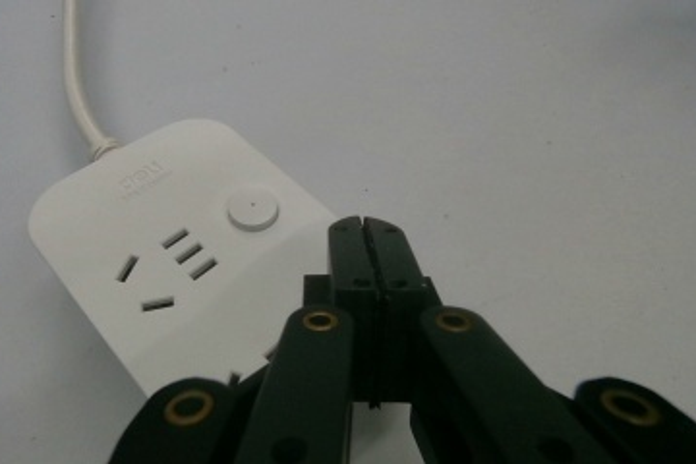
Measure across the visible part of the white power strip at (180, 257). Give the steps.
Physical size ≈ 6.5 cm
Opposite edges: (95, 322), (287, 178)
Size in the image = √((287 - 95)² + (322 - 178)²) = 240 px
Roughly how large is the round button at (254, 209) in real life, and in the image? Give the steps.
Physical size ≈ 1.4 cm
Opposite edges: (229, 209), (277, 209)
Size in the image = 277 - 229 = 48 px
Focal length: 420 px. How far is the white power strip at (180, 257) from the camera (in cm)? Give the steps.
Distance from the camera = focal length × physical size / size in the image = 420 × 6.5 / 240 = 11.4 cm
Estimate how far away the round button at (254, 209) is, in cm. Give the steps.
Distance from the camera = focal length × physical size / size in the image = 420 × 1.4 / 48 = 12.2 cm
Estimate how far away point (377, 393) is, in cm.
8.2
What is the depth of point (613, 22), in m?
0.264
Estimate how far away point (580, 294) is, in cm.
15.1
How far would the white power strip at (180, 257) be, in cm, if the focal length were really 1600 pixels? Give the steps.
Distance from the camera = focal length × physical size / size in the image = 1600 × 6.5 / 240 = 43.3 cm
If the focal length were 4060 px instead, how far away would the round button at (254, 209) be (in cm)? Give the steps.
Distance from the camera = focal length × physical size / size in the image = 4060 × 1.4 / 48 = 118.4 cm
